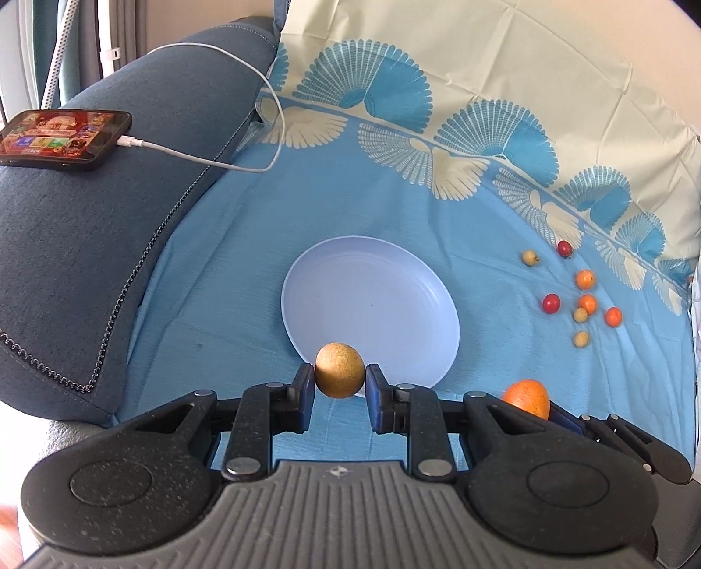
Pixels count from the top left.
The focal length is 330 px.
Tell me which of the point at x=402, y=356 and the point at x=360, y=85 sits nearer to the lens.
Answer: the point at x=402, y=356
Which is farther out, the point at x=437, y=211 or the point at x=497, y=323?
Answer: the point at x=437, y=211
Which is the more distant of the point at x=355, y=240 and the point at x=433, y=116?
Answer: the point at x=433, y=116
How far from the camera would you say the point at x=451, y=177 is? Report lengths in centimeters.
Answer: 52.8 centimetres
